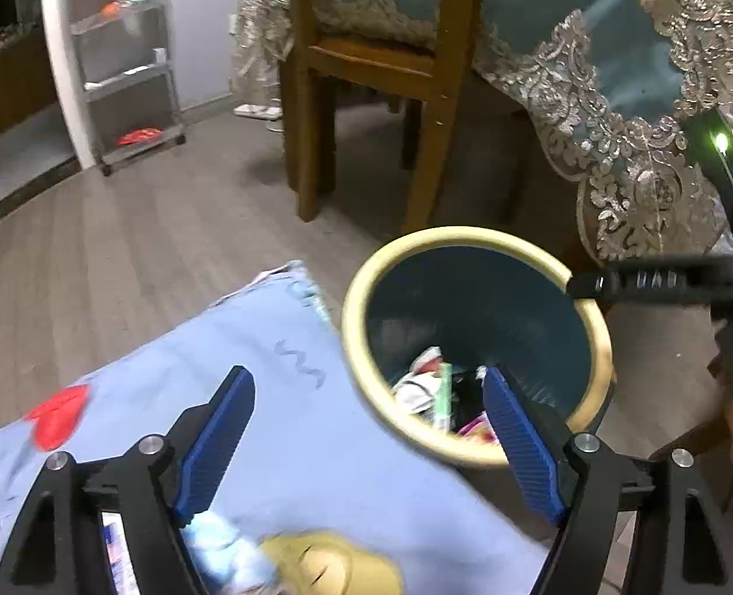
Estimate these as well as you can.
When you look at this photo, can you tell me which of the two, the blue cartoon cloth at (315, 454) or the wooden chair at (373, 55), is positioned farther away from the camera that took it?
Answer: the wooden chair
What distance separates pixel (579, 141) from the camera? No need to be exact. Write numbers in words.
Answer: three hundred thirteen millimetres
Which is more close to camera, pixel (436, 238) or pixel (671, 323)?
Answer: pixel (436, 238)
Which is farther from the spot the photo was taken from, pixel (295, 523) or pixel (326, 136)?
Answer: pixel (326, 136)
